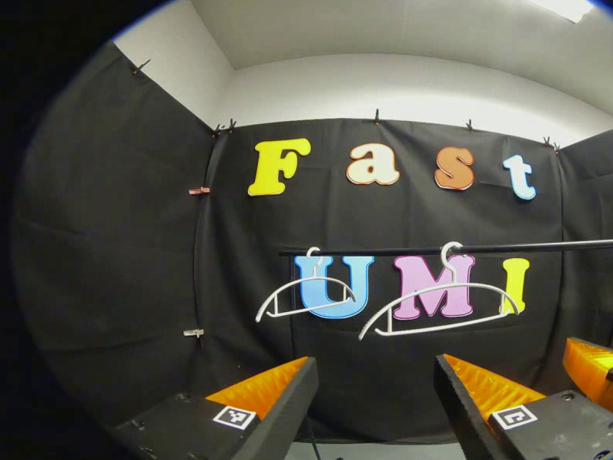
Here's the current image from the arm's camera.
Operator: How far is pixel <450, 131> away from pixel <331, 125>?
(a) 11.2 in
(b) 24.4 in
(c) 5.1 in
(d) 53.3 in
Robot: b
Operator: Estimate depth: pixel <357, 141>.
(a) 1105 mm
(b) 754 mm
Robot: a
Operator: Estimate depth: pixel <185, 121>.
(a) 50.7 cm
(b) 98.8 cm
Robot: b
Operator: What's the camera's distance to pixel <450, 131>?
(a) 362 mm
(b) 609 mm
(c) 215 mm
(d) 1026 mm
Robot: d
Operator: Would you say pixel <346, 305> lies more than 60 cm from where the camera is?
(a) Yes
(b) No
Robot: a
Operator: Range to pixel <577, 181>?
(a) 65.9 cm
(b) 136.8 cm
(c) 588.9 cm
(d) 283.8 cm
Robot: a
